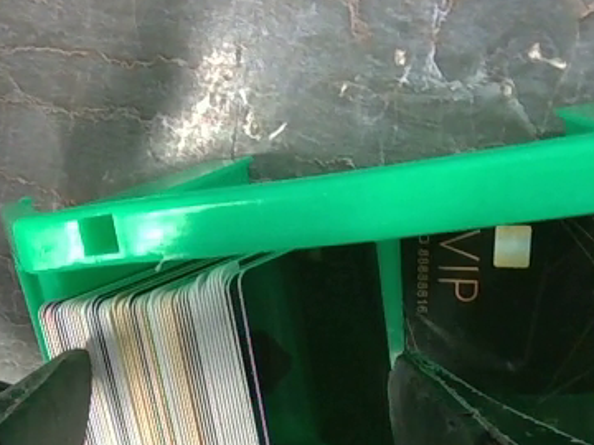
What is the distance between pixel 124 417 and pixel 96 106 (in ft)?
0.302

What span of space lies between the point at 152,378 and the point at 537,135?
0.362 ft

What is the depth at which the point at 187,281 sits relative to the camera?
14.1 centimetres

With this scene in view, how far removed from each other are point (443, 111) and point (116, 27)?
92 mm

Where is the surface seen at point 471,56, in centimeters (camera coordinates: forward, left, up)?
(16.6, -4.2, 4.0)

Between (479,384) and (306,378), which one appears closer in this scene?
(306,378)

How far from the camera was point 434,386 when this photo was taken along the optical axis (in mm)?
117

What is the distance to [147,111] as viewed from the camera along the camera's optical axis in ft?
0.611

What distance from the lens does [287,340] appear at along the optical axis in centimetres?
14.7

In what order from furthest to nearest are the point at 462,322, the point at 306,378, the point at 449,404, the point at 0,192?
1. the point at 0,192
2. the point at 462,322
3. the point at 306,378
4. the point at 449,404

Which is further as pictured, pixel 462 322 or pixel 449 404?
pixel 462 322

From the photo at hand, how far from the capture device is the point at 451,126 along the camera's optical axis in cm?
17.0

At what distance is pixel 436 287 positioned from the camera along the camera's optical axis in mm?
173

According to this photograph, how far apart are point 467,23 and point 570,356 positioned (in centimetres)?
8.8

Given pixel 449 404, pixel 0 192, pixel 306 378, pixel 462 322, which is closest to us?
pixel 449 404

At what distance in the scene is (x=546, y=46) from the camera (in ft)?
0.533

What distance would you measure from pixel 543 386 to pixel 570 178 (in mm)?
96

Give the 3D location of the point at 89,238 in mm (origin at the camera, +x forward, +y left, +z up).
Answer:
(110, 36, -3)

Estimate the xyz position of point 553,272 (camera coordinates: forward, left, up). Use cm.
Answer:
(16.6, -6.4, -1.3)

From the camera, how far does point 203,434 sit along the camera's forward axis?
0.144 metres

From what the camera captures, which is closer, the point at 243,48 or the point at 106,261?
the point at 106,261

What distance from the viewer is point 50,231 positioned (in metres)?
0.112

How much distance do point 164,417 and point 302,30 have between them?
0.104 meters
